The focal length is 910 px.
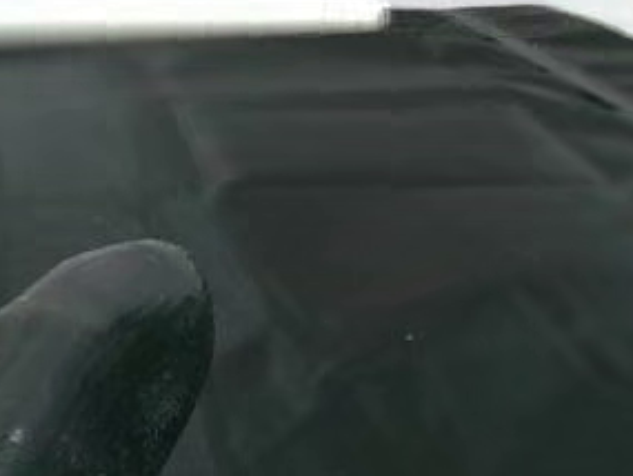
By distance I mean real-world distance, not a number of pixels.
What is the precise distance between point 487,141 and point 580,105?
7.8cm

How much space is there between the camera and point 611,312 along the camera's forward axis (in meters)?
0.31

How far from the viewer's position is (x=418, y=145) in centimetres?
42.1

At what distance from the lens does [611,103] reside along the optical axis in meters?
0.48

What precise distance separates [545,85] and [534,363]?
0.26 metres

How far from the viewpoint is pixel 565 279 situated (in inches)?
12.78

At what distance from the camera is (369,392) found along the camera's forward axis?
0.27 metres

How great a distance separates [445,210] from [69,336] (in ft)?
0.99

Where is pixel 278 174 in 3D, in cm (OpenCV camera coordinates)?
(-1.5, -2.8, 39.0)

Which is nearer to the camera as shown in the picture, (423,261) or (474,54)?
(423,261)

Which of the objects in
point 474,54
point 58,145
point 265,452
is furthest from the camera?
point 474,54

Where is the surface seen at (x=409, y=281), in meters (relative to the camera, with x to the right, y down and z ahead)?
(0.034, 0.015, 0.320)

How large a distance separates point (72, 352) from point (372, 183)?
318 mm

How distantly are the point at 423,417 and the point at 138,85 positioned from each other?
284mm

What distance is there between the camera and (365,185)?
15.11 inches

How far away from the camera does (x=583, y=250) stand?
34.3 cm

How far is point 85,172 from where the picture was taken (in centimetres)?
38.6

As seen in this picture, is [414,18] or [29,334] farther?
[414,18]

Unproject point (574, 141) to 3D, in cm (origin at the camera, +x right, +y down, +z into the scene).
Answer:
(12.6, -4.7, 43.1)

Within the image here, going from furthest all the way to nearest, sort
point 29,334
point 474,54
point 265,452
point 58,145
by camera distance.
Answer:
1. point 474,54
2. point 58,145
3. point 265,452
4. point 29,334

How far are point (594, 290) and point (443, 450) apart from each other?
0.11 meters

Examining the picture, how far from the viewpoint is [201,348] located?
97 millimetres
